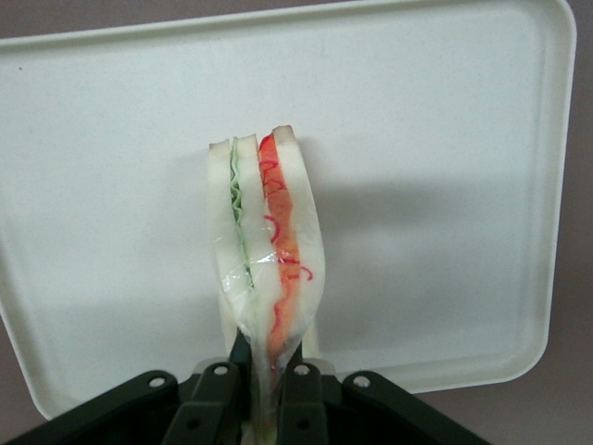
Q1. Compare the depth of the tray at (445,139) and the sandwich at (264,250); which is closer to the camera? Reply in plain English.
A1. The sandwich is closest.

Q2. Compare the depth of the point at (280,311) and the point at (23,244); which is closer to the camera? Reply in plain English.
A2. The point at (280,311) is closest.

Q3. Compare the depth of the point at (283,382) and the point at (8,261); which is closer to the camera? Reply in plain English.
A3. The point at (283,382) is closest.

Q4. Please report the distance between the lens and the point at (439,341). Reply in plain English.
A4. Close to 27.2 centimetres.

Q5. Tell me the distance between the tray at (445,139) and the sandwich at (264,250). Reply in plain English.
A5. 14.9 centimetres or so.

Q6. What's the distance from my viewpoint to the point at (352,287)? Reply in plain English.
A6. 25.6 centimetres or so.

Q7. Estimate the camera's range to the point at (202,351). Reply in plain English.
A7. 26.6 centimetres, roughly.

